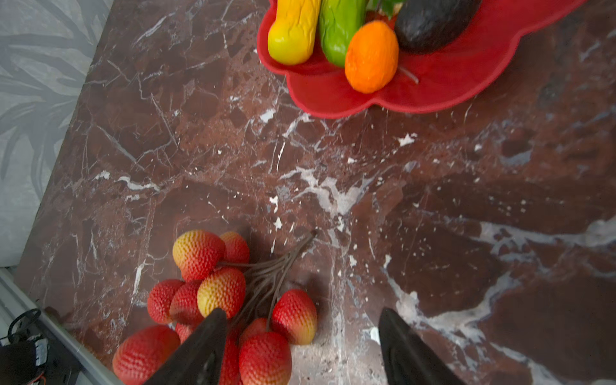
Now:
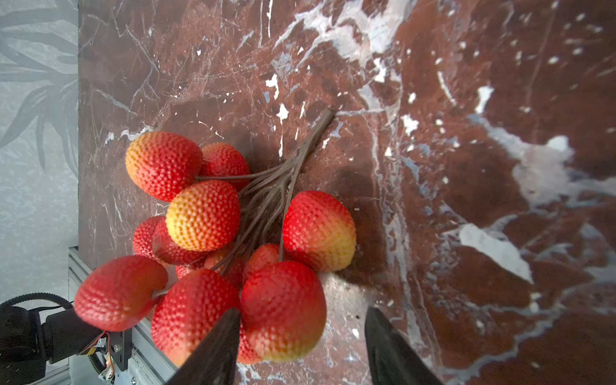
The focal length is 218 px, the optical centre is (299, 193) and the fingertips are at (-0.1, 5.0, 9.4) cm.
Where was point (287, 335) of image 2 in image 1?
[268, 378]
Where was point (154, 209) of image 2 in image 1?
[142, 258]
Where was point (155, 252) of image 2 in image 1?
[174, 314]
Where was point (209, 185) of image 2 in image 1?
[230, 274]
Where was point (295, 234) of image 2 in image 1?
[285, 318]
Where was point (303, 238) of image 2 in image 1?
[289, 322]
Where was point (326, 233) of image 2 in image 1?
[303, 322]
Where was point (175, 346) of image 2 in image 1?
out of view
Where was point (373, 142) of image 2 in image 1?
[332, 264]
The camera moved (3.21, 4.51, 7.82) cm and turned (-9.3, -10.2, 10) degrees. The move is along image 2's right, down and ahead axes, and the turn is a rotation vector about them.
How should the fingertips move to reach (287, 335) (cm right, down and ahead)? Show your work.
Same point in image 1: (268, 378)
Lens distortion: small
Without the rotation = (268, 378) rotated by (9.3, 10.2, -10) degrees = (334, 324)
Disparity in x = 334 − 287 = 47 px
Pixels from centre = 334 − 299 = 35 px
Depth = (focal length × move right − pixels from centre × move ahead) / disparity = (218 × 3.21 − 35 × 7.82) / 47 = (699.78 − 273.7) / 47 = 426.08 / 47 = 9.1 cm
Right of the camera ≈ -0.5 cm
Down from the camera ≈ 5.5 cm
Offset = (right, down, depth) − fingertips = (-0.5, 5.5, 9.1) − (-0.1, 5.0, 9.4) = (-0.4, 0.5, -0.3) cm
Is that point where the fingertips would close? yes
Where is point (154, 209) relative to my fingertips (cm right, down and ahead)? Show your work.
Same point in image 1: (142, 258)
Lens distortion: small
Without the rotation = (142, 258) rotated by (9.3, 10.2, -10) degrees = (208, 236)
Disparity in x = 208 − 154 = 54 px
Pixels from centre = 208 − 299 = -91 px
Depth = (focal length × move right − pixels from centre × move ahead) / disparity = (218 × 3.21 − (-91) × 7.82) / 54 = (699.78 − (-711.62)) / 54 = 1411.4 / 54 = 26.1 cm
Right of the camera ≈ -17.5 cm
Down from the camera ≈ 1.7 cm
Offset = (right, down, depth) − fingertips = (-17.5, 1.7, 26.1) − (-0.1, 5.0, 9.4) = (-17.4, -3.3, 16.7) cm
Is that point where the fingertips would close? no
